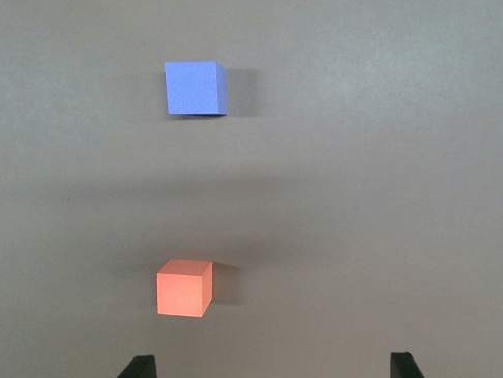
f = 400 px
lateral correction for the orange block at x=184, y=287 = left
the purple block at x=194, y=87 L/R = left
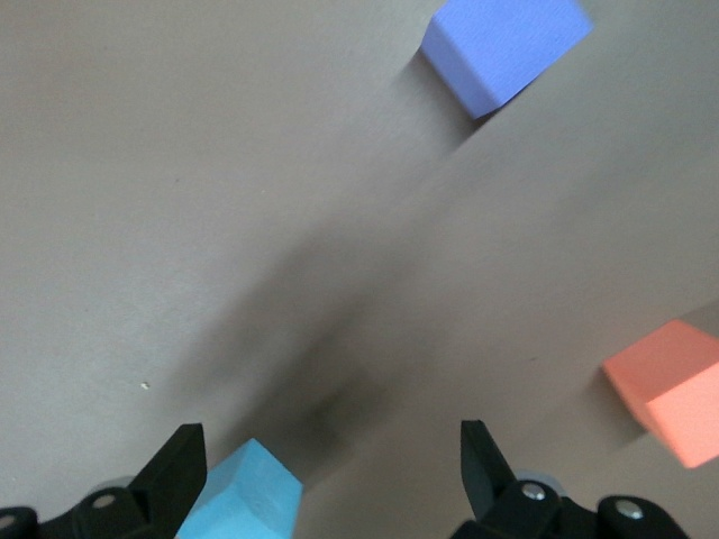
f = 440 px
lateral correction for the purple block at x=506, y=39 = right
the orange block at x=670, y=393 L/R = right
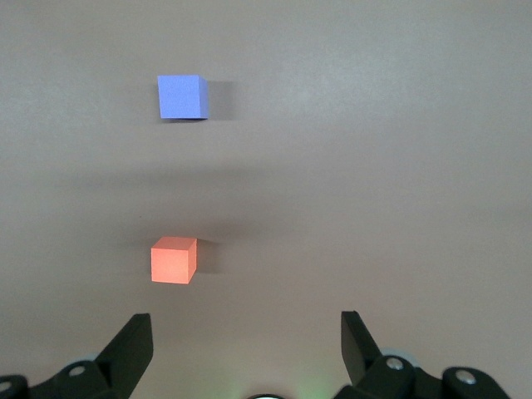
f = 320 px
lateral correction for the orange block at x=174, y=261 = left
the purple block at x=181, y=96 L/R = left
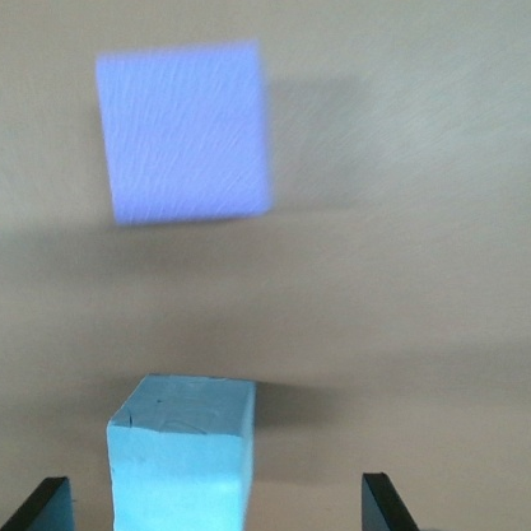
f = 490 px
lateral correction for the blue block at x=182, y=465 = left
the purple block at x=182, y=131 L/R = left
